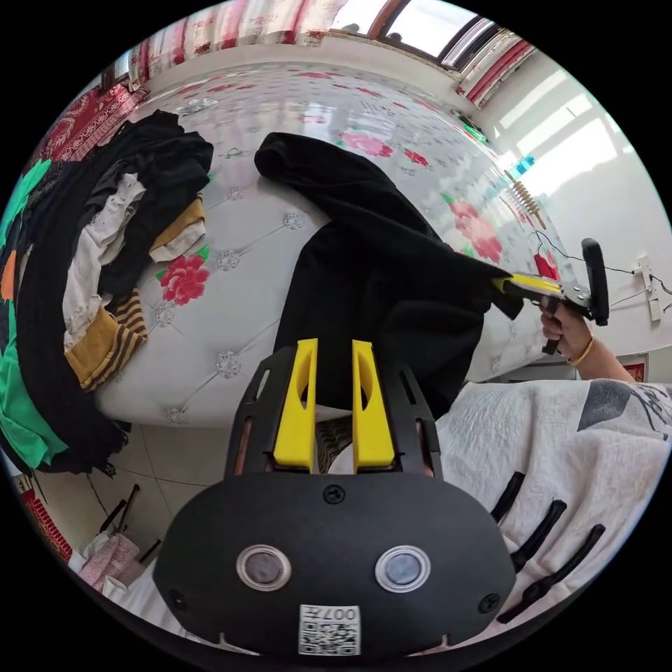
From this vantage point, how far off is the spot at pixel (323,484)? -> 4.8 centimetres
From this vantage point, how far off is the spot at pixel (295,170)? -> 24.1 centimetres
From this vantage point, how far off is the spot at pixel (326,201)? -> 24.5 centimetres
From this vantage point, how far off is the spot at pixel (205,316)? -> 20.2 centimetres
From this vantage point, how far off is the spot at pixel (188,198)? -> 18.0 centimetres
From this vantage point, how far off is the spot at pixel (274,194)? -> 24.4 centimetres
